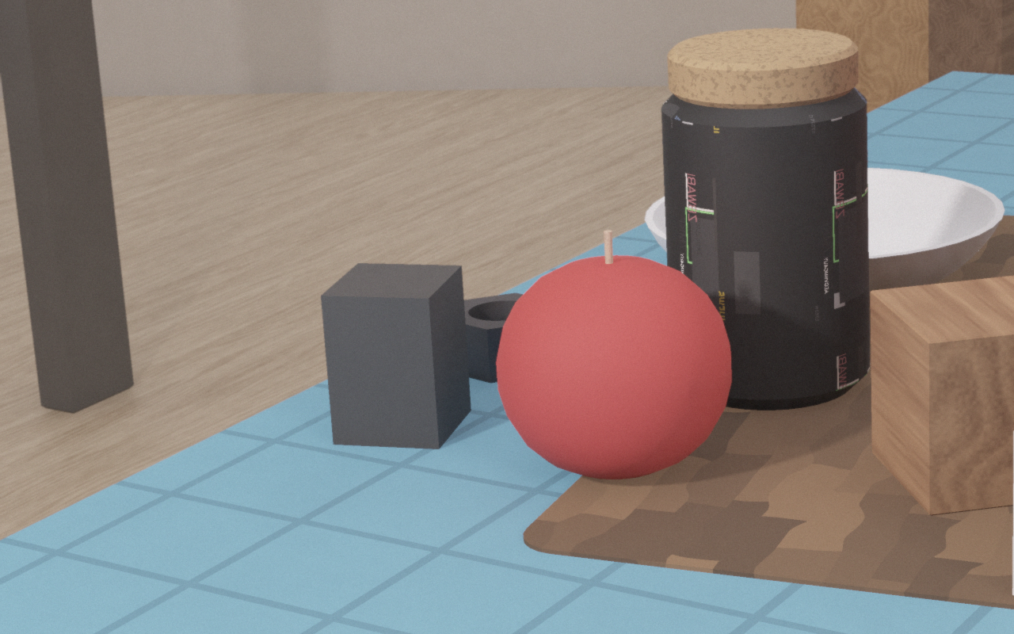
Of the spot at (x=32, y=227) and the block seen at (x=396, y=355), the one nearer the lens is the block seen at (x=396, y=355).
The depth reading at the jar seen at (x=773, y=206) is 0.8 m.
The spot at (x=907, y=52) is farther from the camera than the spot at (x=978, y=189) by 2.0 m.
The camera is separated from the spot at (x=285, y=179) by 3.9 m.
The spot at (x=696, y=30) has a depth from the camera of 4.3 m.
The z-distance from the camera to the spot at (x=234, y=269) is 3.4 m.
